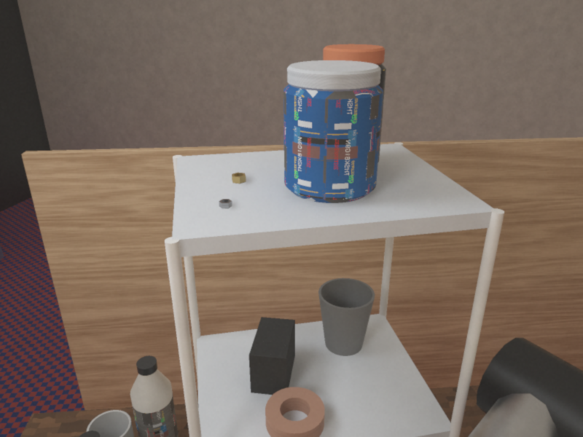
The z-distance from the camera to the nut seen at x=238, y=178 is 45.6 centimeters.
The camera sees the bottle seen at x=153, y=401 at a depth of 72.4 centimeters.
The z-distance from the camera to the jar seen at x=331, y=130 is 38.2 centimeters.
